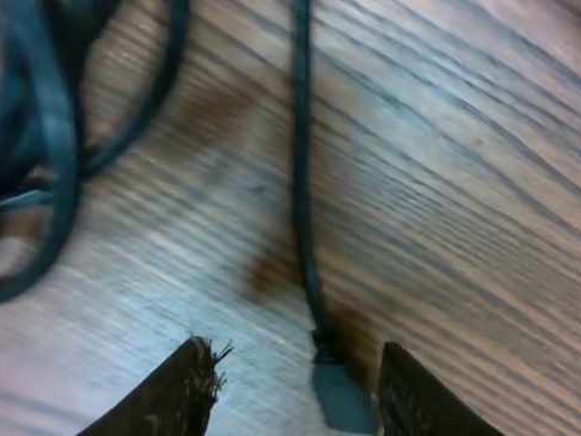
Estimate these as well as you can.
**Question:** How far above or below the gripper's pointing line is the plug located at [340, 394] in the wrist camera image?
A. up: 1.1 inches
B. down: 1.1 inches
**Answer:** B

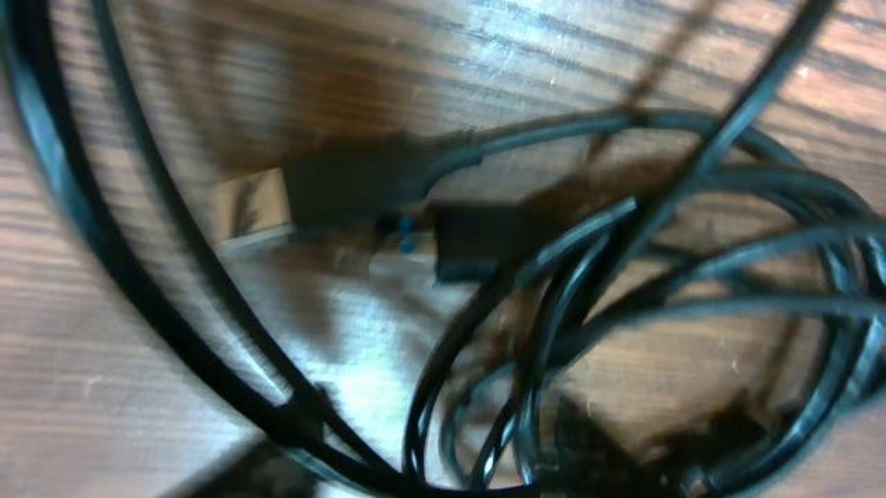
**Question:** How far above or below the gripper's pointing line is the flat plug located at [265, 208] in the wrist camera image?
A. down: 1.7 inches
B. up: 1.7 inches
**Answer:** B

